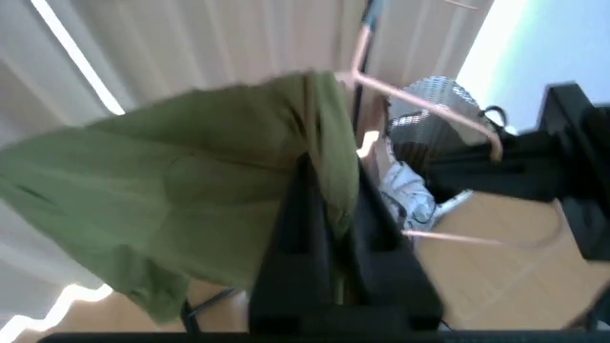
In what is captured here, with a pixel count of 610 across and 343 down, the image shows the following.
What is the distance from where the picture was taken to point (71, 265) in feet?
3.20

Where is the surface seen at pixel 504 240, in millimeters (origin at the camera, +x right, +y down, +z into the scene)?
(756, 264, 1158)

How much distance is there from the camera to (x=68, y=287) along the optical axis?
1075mm

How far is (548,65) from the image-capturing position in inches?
46.82

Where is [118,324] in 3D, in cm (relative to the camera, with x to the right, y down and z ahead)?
(-64.2, 54.7, 109.9)

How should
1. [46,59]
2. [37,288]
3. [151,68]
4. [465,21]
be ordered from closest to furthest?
1. [46,59]
2. [151,68]
3. [37,288]
4. [465,21]

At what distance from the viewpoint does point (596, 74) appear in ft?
3.54

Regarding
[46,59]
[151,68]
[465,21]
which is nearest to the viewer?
[46,59]

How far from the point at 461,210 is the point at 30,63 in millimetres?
1345

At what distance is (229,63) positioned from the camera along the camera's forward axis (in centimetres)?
77.9

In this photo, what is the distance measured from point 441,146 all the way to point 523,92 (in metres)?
0.46

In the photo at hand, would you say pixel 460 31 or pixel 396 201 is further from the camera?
pixel 460 31

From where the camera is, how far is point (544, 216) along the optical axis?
47.55 inches

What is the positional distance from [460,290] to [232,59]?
1032 mm

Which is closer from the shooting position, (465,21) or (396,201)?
(396,201)

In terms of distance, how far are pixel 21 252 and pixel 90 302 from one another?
41.8cm

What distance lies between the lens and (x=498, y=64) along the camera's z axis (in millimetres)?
1343

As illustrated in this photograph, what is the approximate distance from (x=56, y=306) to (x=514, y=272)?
5.298 feet

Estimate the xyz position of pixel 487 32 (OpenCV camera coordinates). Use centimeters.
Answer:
(78.9, -57.9, 132.3)

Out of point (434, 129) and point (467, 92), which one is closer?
point (467, 92)

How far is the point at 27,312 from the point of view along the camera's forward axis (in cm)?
102.8

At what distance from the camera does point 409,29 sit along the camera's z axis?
1034mm

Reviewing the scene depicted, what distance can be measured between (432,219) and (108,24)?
2.697 ft
